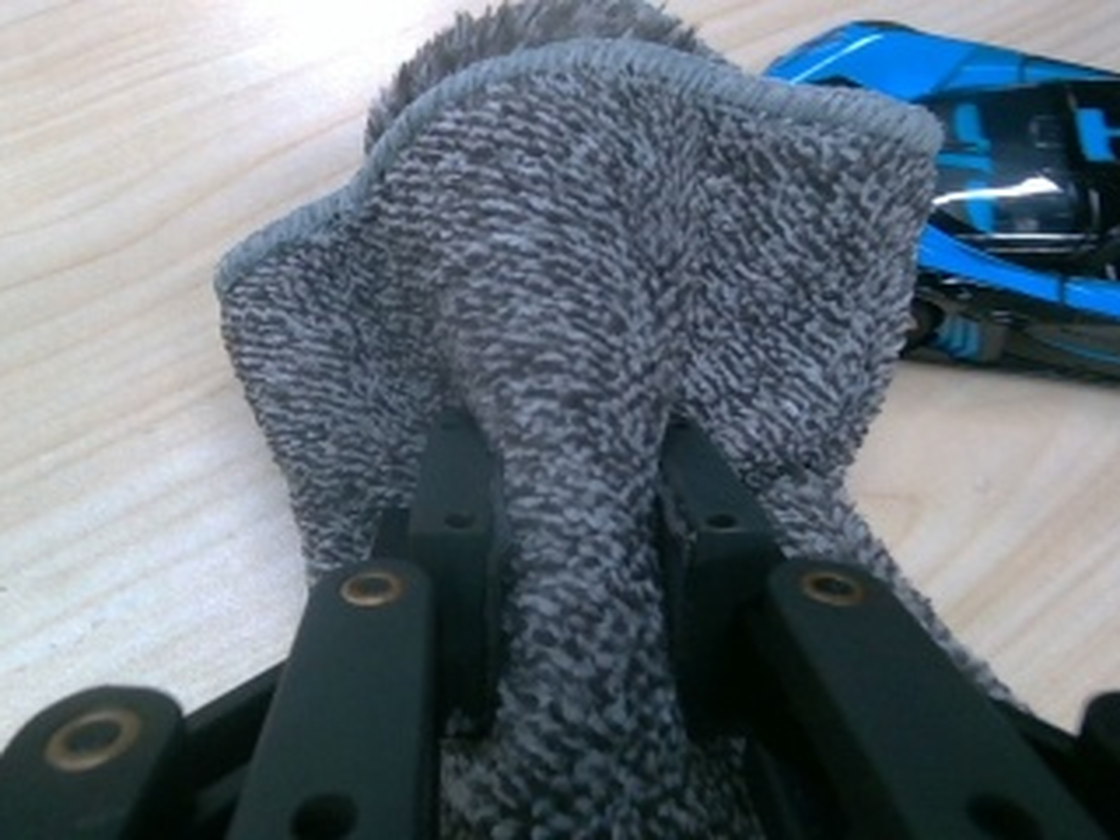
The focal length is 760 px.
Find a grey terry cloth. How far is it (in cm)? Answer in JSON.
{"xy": [607, 253], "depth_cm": 8.3}
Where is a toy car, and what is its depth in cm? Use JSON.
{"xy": [1072, 288], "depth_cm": 13.4}
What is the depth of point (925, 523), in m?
0.141
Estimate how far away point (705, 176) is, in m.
0.089
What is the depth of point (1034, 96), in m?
0.145
